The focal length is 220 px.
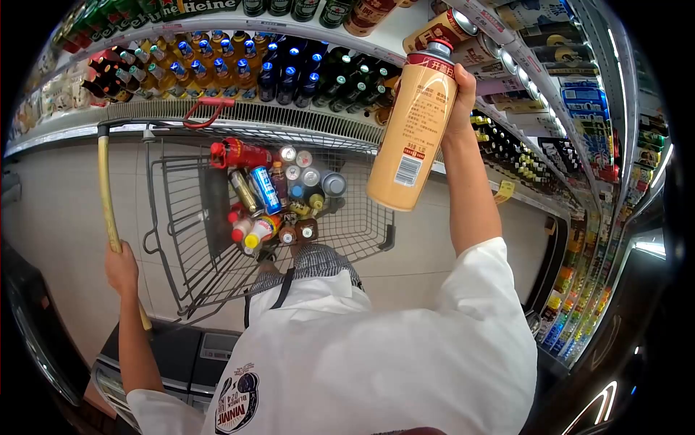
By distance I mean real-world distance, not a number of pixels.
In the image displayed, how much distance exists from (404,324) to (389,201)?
0.17 m

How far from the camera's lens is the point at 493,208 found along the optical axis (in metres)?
0.30

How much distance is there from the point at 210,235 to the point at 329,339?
0.50 metres

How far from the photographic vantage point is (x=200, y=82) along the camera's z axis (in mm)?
480

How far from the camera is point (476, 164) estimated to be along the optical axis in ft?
0.96

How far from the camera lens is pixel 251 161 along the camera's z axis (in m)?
0.66

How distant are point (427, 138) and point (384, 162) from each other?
6.8 centimetres

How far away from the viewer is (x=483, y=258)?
0.28 metres

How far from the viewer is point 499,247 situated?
285 mm

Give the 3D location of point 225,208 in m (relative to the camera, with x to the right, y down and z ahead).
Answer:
(-0.374, -0.026, 0.658)

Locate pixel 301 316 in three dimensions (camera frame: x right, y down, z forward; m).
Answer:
(-0.068, 0.175, 0.357)

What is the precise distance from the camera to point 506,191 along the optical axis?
3.949ft

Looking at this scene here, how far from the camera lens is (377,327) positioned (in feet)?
0.80

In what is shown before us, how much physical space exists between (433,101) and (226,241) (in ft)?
2.26

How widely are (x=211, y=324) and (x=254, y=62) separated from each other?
1769 millimetres

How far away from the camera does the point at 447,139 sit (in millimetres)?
309

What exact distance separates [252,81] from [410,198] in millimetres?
594

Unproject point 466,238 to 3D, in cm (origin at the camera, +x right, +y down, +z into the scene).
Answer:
(20.4, 3.6, 31.5)
